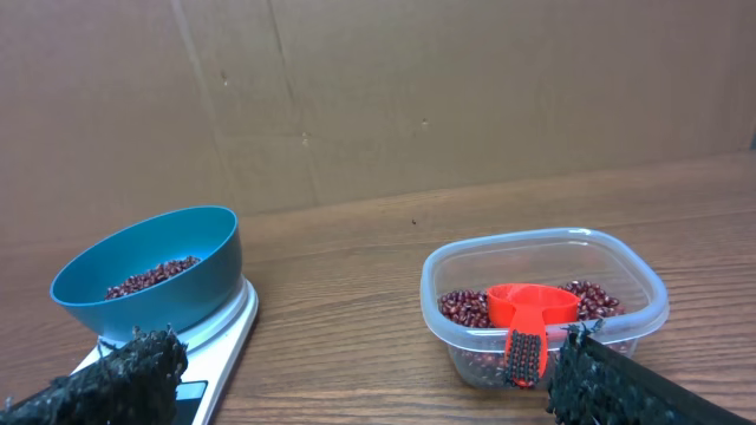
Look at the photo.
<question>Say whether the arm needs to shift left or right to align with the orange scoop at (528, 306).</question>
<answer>right</answer>
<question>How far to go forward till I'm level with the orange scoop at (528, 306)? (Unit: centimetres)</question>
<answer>12.9</answer>
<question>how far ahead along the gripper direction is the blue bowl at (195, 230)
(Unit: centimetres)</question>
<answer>31.9</answer>
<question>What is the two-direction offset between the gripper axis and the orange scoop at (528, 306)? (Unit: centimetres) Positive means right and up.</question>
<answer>[9.9, -8.9]</answer>
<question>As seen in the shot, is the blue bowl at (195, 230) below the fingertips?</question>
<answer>no</answer>
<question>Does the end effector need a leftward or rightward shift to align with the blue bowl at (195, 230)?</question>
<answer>left</answer>
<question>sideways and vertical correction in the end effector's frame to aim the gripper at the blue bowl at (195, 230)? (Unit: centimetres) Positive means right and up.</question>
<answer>[-20.9, -13.3]</answer>
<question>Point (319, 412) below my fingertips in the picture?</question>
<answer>yes</answer>
